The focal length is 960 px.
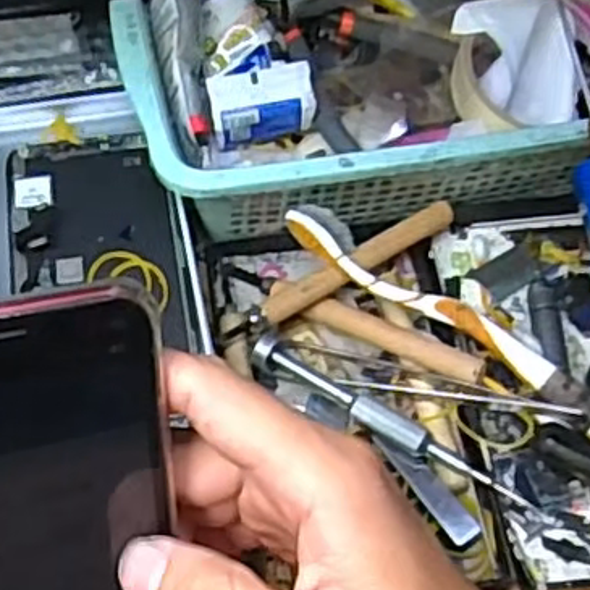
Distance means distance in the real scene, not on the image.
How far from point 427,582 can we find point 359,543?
0.022 metres

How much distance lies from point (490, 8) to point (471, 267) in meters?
0.118

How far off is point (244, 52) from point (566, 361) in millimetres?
206

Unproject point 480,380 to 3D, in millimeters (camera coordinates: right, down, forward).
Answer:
(76, 35, 396)

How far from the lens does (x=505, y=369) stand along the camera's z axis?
15.74 inches

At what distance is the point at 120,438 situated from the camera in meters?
0.252

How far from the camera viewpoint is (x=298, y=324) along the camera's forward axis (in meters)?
0.428

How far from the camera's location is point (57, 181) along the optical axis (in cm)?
42.7

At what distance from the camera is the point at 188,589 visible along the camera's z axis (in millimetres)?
237

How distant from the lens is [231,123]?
428 mm

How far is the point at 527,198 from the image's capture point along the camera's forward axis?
0.460m

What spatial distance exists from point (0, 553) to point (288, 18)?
0.986 ft

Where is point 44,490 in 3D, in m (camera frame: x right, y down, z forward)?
(-0.066, 0.051, 0.248)

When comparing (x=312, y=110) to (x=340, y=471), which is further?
(x=312, y=110)

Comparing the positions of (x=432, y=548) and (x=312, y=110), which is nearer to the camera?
(x=432, y=548)

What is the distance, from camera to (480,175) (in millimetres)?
434

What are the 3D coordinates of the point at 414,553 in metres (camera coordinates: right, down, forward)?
(0.031, 0.067, 0.250)

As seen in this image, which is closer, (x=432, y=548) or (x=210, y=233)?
(x=432, y=548)

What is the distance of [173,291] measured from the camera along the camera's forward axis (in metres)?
0.400

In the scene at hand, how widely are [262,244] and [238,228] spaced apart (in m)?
0.017

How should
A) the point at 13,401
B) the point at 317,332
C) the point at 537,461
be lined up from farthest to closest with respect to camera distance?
the point at 317,332 > the point at 537,461 > the point at 13,401

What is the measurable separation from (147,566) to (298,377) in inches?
6.50

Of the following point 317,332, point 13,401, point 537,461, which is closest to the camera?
point 13,401
